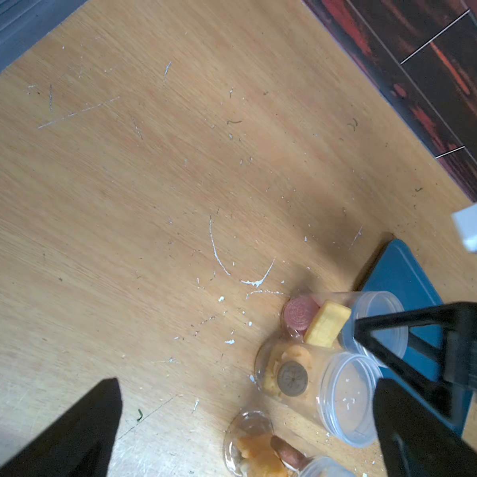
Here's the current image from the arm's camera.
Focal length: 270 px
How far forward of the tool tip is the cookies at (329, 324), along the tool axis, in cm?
Approximately 15.5 centimeters.

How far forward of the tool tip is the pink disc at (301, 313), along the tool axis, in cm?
Approximately 18.5 centimeters.

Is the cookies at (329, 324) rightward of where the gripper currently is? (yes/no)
Yes.

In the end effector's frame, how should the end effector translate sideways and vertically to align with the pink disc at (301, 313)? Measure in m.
You'd move 0.070 meters right and 0.126 meters down.

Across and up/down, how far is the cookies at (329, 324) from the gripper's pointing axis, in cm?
You'd move 9.3 centimeters right and 11.5 centimeters down.

